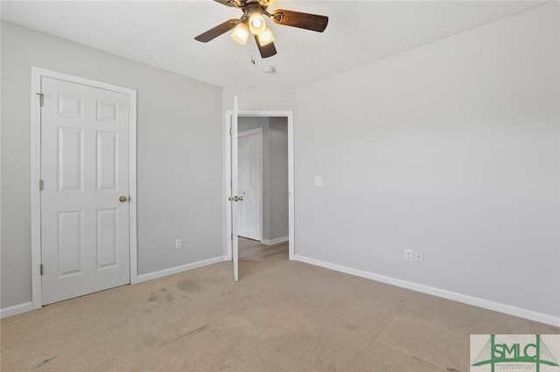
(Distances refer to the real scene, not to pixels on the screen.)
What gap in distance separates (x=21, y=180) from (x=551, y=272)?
14.2 feet

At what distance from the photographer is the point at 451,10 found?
2068 mm

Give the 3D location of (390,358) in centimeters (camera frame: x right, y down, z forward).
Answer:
(69, 108, 164)

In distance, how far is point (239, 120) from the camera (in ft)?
16.4

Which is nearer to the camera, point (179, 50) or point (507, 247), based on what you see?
point (507, 247)

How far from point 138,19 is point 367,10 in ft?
6.03

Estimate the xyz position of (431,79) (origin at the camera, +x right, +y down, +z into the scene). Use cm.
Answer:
(147, -103, 256)

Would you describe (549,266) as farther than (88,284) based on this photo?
No

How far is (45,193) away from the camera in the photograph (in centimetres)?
235

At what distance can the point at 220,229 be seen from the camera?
3.71 m

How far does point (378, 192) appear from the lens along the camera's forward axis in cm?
295

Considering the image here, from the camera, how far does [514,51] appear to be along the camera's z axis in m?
2.14

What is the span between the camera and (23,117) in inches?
88.0

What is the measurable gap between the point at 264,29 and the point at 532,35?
2.11 meters

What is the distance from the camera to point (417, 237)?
8.73 feet

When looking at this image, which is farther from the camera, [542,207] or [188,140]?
[188,140]

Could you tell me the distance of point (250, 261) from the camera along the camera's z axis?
3727 mm

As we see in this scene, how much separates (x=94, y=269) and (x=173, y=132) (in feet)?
5.57

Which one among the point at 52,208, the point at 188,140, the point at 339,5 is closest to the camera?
the point at 339,5

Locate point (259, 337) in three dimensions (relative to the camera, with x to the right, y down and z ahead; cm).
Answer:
(-15, 107, 186)

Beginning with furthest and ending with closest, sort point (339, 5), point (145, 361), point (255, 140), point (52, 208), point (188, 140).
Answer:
point (255, 140)
point (188, 140)
point (52, 208)
point (339, 5)
point (145, 361)

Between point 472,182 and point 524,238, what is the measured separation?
571 millimetres

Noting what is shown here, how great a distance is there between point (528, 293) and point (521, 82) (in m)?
1.70
